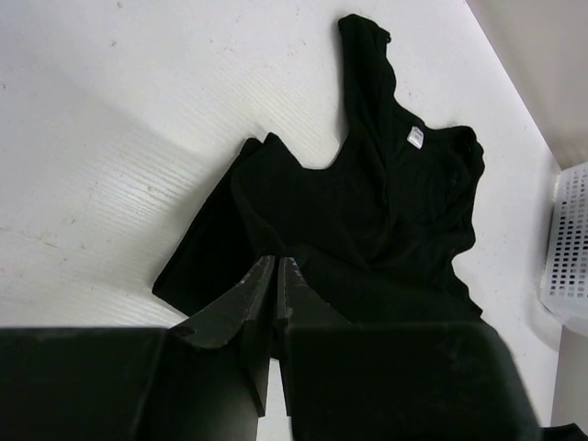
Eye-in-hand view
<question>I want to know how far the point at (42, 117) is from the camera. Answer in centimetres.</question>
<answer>Somewhere near 18.8cm.</answer>
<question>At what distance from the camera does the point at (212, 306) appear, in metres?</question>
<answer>The camera is 0.092m from the point at (212, 306).</answer>
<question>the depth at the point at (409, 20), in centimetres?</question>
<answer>Depth: 39.2cm.</answer>
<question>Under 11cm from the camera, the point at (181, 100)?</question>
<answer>nope</answer>
